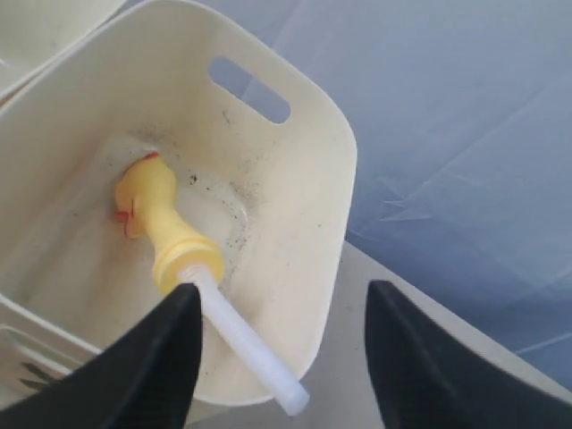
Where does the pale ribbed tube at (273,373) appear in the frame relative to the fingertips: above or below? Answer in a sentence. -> The pale ribbed tube at (273,373) appears below the fingertips in the frame.
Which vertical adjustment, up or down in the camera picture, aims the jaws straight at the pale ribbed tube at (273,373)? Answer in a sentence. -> To point right at the pale ribbed tube at (273,373), the image-frame shift for the gripper is down.
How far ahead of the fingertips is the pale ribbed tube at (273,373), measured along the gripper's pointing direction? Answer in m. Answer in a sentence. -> Looking down the gripper's axis, the fingertips are behind the pale ribbed tube at (273,373) by 0.052 meters.
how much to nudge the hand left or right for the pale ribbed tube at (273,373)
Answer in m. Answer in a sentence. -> Centering the tool tip on the pale ribbed tube at (273,373) calls for a sideways translation of 0.004 meters left.
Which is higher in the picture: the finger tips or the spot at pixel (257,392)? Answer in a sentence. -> The finger tips are higher in the picture.
